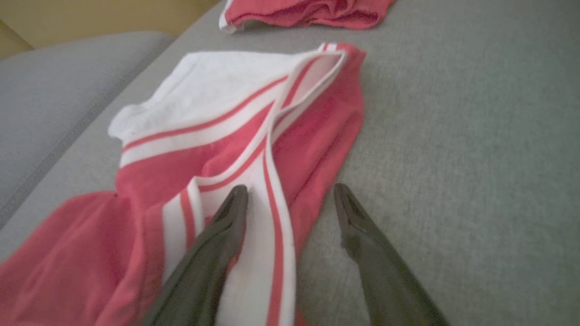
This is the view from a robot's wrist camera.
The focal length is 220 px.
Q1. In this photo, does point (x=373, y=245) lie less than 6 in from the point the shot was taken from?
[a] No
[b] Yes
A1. b

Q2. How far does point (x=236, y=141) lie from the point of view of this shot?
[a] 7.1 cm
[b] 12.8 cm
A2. b

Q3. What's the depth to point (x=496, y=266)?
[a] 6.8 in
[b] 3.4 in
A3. b

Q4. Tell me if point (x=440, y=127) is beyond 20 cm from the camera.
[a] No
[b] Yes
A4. a

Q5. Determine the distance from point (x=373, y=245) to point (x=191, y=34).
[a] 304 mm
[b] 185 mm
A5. a

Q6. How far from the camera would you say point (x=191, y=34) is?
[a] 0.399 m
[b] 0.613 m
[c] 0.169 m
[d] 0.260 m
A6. d

